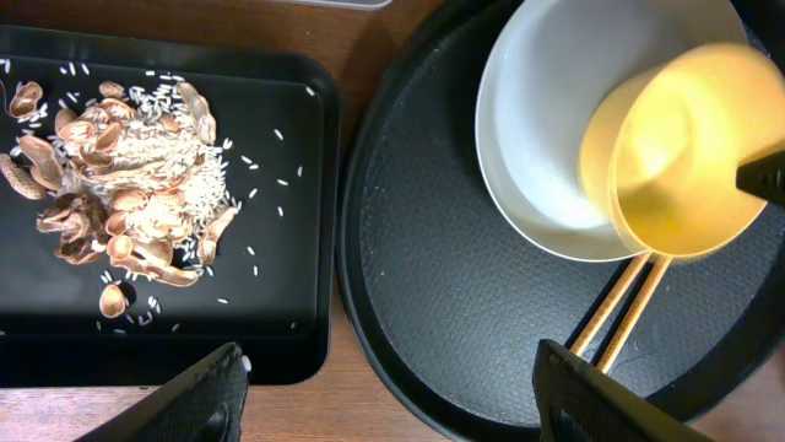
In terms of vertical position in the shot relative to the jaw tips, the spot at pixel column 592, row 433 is further down.
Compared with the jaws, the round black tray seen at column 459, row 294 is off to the right.
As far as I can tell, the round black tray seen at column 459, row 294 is 11 inches from the camera.
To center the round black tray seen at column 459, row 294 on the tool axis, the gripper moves 2 inches right and 4 inches down.
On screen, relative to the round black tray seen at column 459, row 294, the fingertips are lower.
